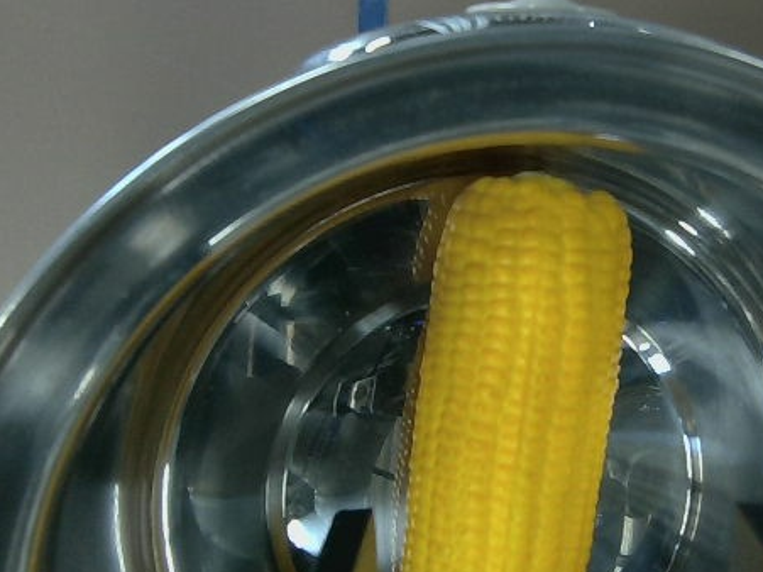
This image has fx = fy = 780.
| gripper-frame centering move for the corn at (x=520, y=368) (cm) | left by 0.5, up by 2.9 |
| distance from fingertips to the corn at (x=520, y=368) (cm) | 4.0 |
